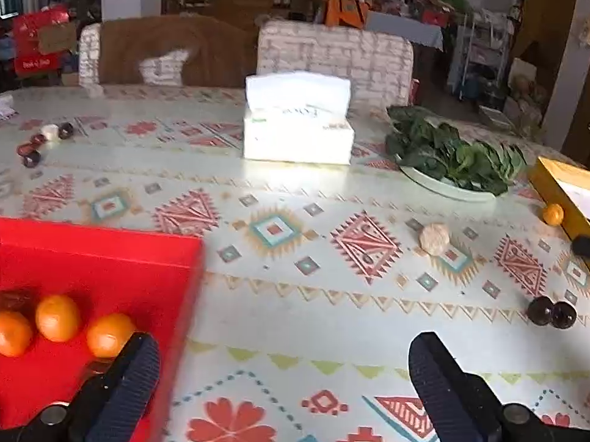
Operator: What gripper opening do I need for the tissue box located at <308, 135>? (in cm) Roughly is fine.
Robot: It measures about 7 centimeters.
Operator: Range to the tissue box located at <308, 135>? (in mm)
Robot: Its depth is about 453 millimeters.
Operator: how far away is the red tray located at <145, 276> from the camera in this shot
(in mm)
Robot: 300 millimeters.
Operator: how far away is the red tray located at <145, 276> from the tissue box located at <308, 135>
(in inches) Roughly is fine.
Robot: Close to 10 inches.
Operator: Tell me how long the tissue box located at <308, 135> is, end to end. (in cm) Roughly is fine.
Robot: around 14 centimeters
